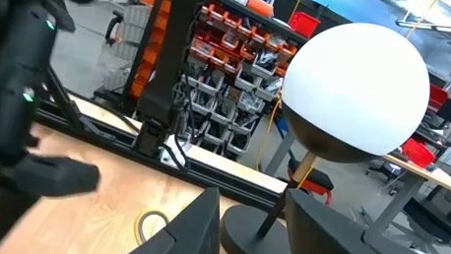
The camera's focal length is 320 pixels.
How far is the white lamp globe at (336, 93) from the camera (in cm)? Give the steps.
Real size ~ 18.4 cm
Opposite edges: (283, 93), (428, 93)
Size in the image = 428 - 283 = 145 px
Distance from the camera = focal length * real size / size in the image = 320 * 18.4 / 145 = 40.6 cm
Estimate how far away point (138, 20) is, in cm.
259.0
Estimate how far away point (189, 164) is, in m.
0.680
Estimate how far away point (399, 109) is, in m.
0.395
